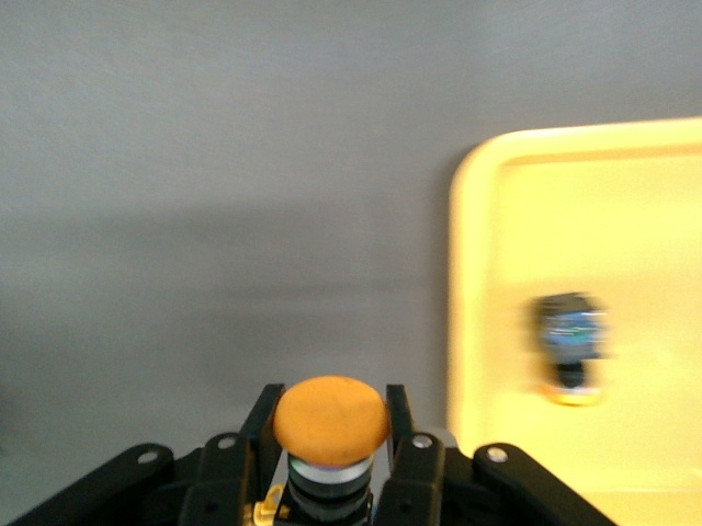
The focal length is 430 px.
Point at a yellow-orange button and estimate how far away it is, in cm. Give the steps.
Pixel: (330, 421)
Opposite edges: (274, 421), (387, 421)
Size in pixels = 387 − 274 = 113 px
Actual size ≈ 3.5 cm
Depth = focal length × actual size / size in pixels = 430 × 3.5 / 113 = 13.3 cm
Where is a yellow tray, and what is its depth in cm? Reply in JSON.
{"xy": [590, 208], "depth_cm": 27.8}
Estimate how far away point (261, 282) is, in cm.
31.7
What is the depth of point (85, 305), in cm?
33.4
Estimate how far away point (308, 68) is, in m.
0.262
